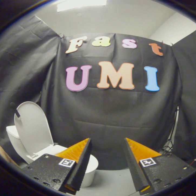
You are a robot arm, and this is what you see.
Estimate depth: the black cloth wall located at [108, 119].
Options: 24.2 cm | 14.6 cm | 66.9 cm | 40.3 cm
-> 66.9 cm
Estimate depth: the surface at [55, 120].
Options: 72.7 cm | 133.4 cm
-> 72.7 cm
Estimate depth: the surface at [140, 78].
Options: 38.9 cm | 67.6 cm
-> 67.6 cm
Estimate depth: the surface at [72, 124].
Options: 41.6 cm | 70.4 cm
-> 70.4 cm
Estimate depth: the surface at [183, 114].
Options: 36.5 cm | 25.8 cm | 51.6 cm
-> 51.6 cm
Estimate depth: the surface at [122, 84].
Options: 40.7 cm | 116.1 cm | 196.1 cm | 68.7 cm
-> 68.7 cm
